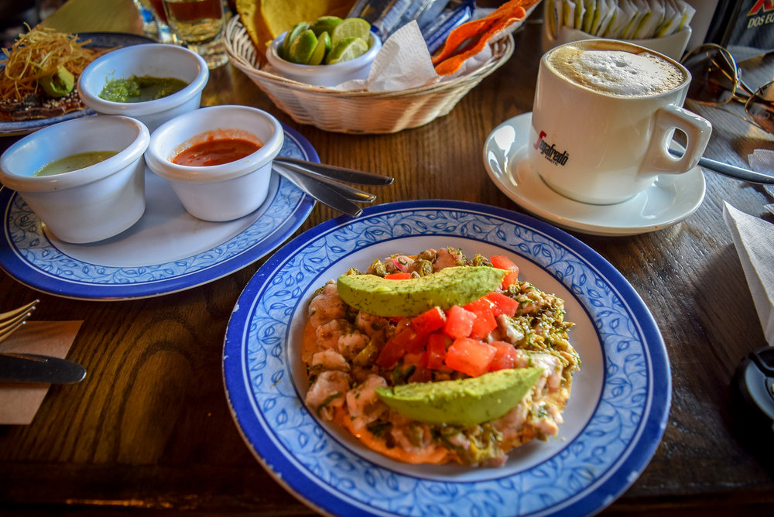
A string stretched from the white coffee cup seen at <611, 120> to point <66, 275> would measure 34.9 cm.
In this photo, of the white coffee cup and the avocado slice seen at <461, 396>, the more distant one is the white coffee cup.
From where the picture was taken, the wicker basket is about 46.4 cm away.
In the real scene, the white ceramic ramekin seen at <223, 178> and the white saucer seen at <583, 214> are separated by 24.1 cm, point to point.
Of the two, the white ceramic ramekin seen at <223, 178> and point <735, 177>, the farther is point <735, 177>.
The wicker basket seen at <357, 102> and the avocado slice seen at <461, 396> sit about 26.6 cm from each other.
